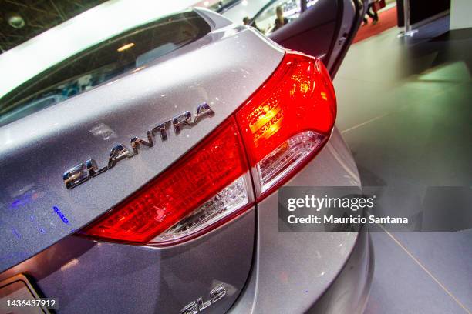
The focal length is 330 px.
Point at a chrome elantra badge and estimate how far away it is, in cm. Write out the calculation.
Position in the image: (136, 144)
Edges: (64, 182), (209, 107)
Apparent span = √((209 − 64)² + (182 − 107)²) = 163 px
Real span ≈ 24.4 cm
Distance = focal length × real span / apparent span = 330 × 24.4 / 163 = 49.4 cm
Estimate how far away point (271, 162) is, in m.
0.586
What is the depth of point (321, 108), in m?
0.631
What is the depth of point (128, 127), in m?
0.500
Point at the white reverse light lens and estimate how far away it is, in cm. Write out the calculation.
Position in the image: (212, 210)
Edges: (151, 241), (250, 184)
Apparent span = √((250 − 151)² + (241 − 184)²) = 114 px
Real span ≈ 19.2 cm
Distance = focal length × real span / apparent span = 330 × 19.2 / 114 = 55.6 cm
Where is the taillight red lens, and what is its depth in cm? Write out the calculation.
Position in the image: (225, 165)
Edges: (107, 238), (332, 84)
Apparent span = √((332 − 107)² + (238 − 84)²) = 273 px
Real span ≈ 45.6 cm
Distance = focal length × real span / apparent span = 330 × 45.6 / 273 = 55.1 cm
